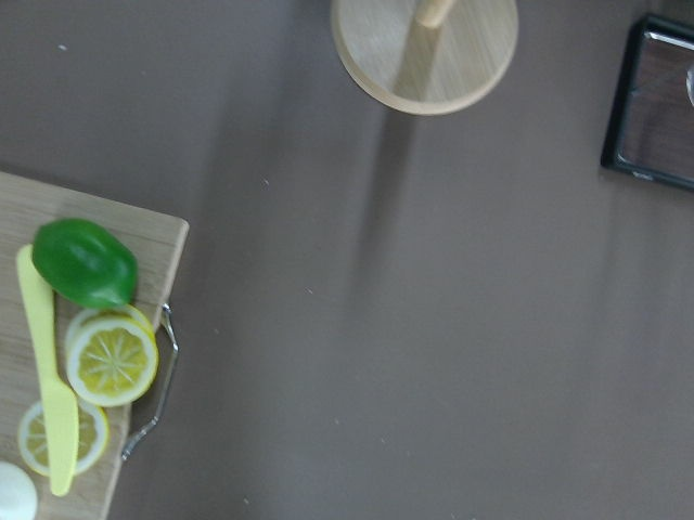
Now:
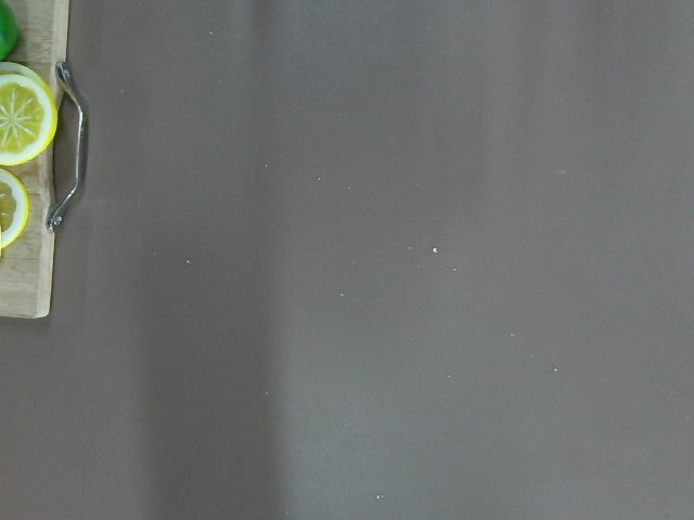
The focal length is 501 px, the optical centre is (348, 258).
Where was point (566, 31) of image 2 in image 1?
[615, 344]
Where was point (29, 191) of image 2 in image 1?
[111, 423]
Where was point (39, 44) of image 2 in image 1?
[151, 285]
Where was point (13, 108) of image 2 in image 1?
[118, 352]
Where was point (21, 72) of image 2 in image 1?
[131, 315]
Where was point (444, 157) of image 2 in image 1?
[495, 439]
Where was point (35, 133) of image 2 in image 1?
[133, 380]
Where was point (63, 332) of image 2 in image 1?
out of view
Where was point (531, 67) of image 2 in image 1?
[582, 370]
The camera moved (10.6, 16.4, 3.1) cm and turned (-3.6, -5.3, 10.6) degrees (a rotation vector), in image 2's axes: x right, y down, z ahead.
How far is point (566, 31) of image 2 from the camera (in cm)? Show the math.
Same point in image 1: (615, 344)
Lens distortion: small
Corrected for the turn = (615, 344) rotated by (3.6, 5.3, -10.6) degrees = (685, 259)
Parallax in y = 259 - 31 = 228 px
Pixels from centre = 259 - 258 = 1 px
Depth = (focal length * move down - pixels from centre * move ahead) / parallax = (501 * 16.4 - 1 * 3.1) / 228 = (8216.4 - 3.1) / 228 = 8213.3 / 228 = 36.0 cm
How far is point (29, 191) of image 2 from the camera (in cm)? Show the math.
Same point in image 1: (111, 423)
Lens distortion: small
Corrected for the turn = (111, 423) rotated by (3.6, 5.3, -10.6) degrees = (199, 418)
Parallax in y = 418 - 191 = 227 px
Pixels from centre = 418 - 258 = 160 px
Depth = (focal length * move down - pixels from centre * move ahead) / parallax = (501 * 16.4 - 160 * 3.1) / 227 = (8216.4 - 496) / 227 = 7720.4 / 227 = 34.0 cm
